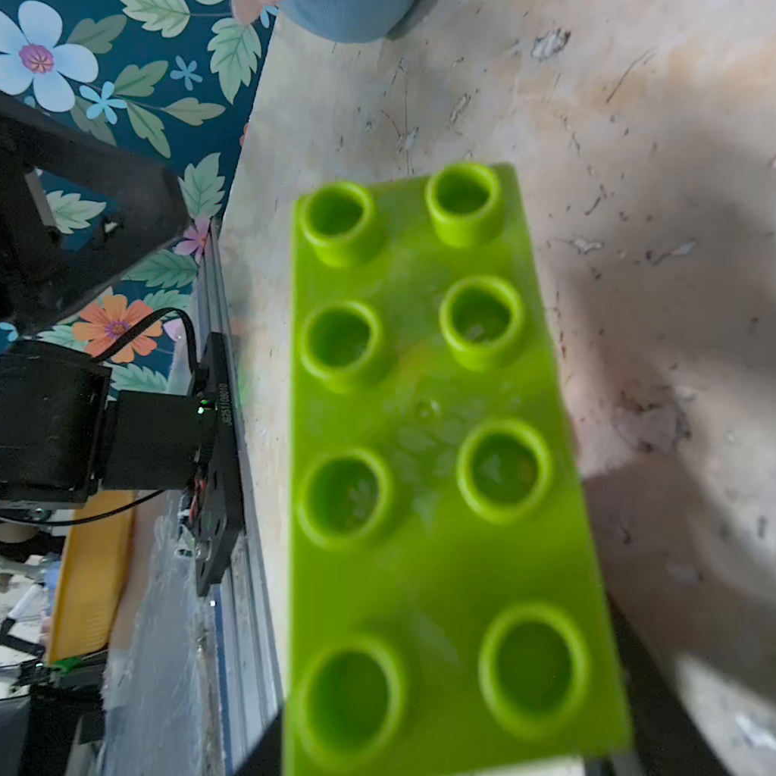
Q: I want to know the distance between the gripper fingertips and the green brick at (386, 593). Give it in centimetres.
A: Approximately 5 cm
